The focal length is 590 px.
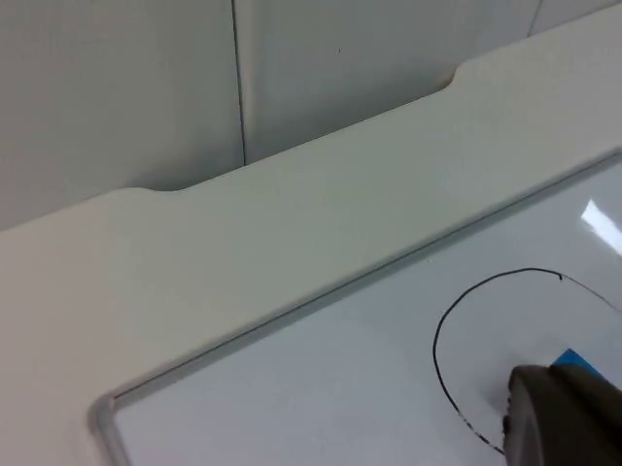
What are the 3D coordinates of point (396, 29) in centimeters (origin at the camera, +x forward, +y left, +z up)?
(65.2, -8.8, 23.3)

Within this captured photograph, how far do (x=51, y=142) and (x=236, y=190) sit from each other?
170 mm

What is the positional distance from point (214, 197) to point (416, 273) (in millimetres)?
208

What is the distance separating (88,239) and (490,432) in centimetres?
38.1

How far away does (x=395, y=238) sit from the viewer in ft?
1.844

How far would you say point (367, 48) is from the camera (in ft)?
2.132

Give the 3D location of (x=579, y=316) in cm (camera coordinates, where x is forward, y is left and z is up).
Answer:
(51.9, -22.9, -6.3)

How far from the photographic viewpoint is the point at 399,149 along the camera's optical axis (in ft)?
2.074

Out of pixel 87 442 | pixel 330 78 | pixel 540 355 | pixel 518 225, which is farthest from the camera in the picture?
pixel 330 78

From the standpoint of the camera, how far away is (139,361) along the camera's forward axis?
1.571 feet

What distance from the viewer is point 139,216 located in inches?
22.26

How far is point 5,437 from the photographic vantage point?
44.0cm

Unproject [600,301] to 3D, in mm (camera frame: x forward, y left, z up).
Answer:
(529, -251, -51)

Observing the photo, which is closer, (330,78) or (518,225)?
(518,225)

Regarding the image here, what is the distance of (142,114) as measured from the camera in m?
0.554

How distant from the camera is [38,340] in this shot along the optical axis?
19.14 inches

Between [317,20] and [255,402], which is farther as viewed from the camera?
[317,20]

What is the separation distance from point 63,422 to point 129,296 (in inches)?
4.46

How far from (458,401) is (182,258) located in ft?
0.873

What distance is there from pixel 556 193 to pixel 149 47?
1.346ft

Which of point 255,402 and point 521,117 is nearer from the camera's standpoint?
point 255,402

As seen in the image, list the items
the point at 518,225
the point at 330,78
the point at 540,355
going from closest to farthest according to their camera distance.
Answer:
the point at 540,355
the point at 518,225
the point at 330,78

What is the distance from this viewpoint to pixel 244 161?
26.51 inches
